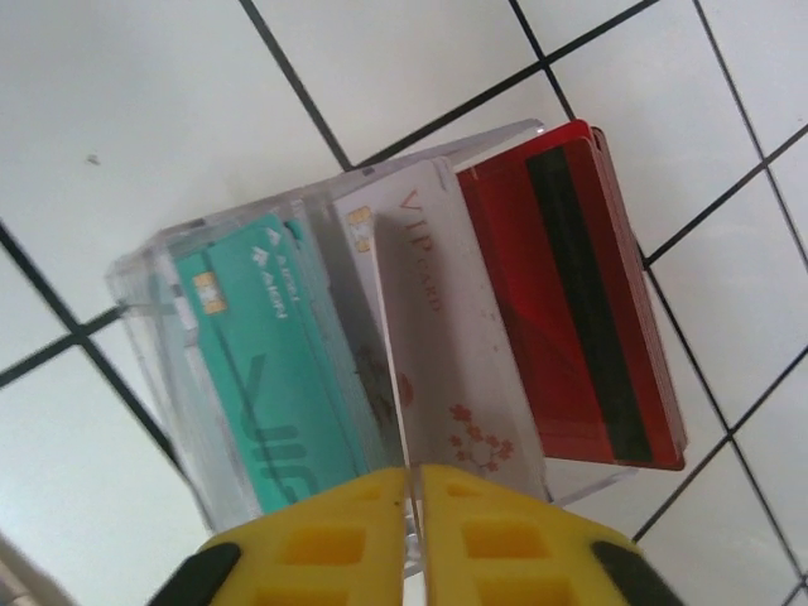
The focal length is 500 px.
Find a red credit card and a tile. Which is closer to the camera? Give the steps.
Red credit card: at (546, 202), depth: about 12.6 cm
Tile: at (658, 95), depth: about 23.0 cm
Depths: 12.6 < 23.0
Answer: red credit card
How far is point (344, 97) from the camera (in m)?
0.175
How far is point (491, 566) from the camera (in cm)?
5.9
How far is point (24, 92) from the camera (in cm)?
14.1
